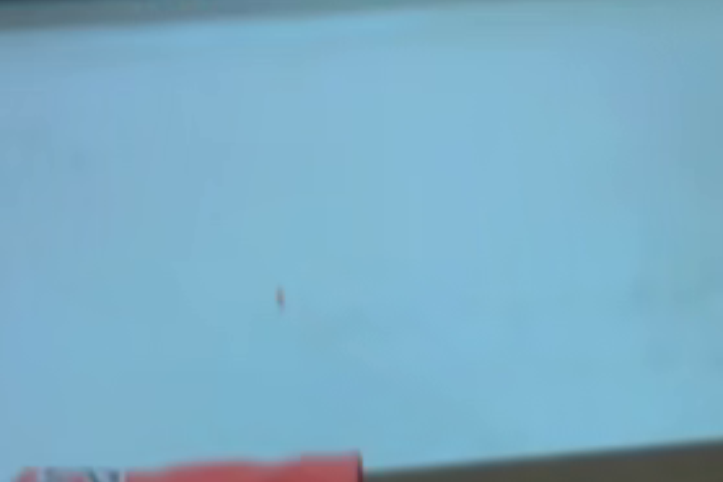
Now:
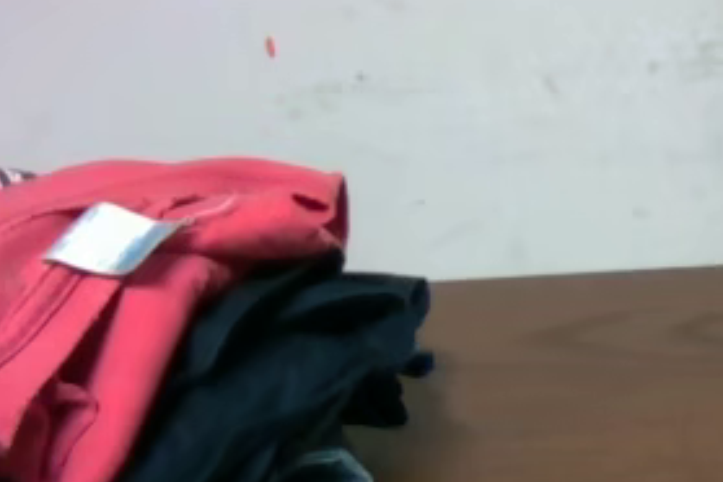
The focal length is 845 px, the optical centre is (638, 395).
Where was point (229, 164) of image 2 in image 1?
[276, 469]
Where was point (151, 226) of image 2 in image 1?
out of view
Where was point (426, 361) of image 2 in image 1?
out of view
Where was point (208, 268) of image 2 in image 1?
out of view
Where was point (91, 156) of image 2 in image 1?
[126, 381]
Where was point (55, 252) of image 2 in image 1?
out of view
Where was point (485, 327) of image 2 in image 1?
out of view
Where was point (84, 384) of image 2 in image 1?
out of view
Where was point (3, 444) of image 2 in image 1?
out of view
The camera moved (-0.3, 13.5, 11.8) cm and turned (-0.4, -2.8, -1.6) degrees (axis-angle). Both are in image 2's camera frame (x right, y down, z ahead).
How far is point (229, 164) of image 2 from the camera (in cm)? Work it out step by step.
Same point in image 1: (276, 469)
Lens distortion: small
Corrected for the turn = (276, 469) rotated by (0.4, 2.8, 1.6) degrees = (322, 452)
Disparity in y = 452 - 164 = 288 px
Pixels from centre = 452 - 395 = 57 px
Depth = (focal length * move down - pixels from centre * move ahead) / disparity = (845 * 13.5 - 57 * 11.8) / 288 = (11407.5 - 672.6) / 288 = 10734.9 / 288 = 37.3 cm
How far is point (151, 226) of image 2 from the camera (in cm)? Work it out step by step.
Same point in image 1: out of view, so can't triangulate
Depth by eye ≈ 28.7 cm
